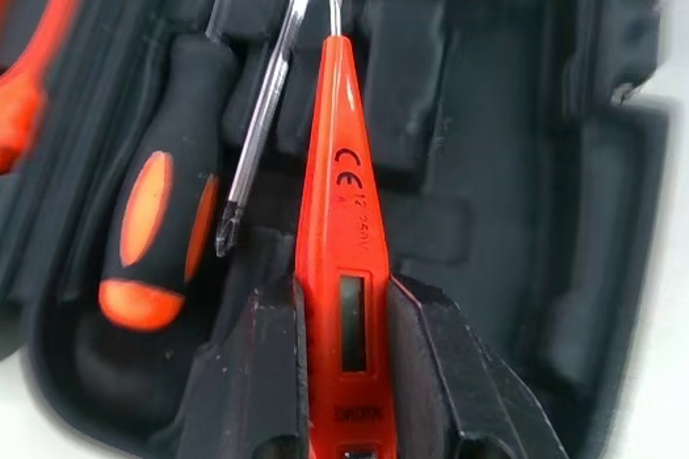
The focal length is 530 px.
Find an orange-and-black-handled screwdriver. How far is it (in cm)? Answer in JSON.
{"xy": [343, 272], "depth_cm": 9.4}
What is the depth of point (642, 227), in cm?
11.6
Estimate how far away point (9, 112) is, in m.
0.148
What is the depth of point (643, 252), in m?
0.113
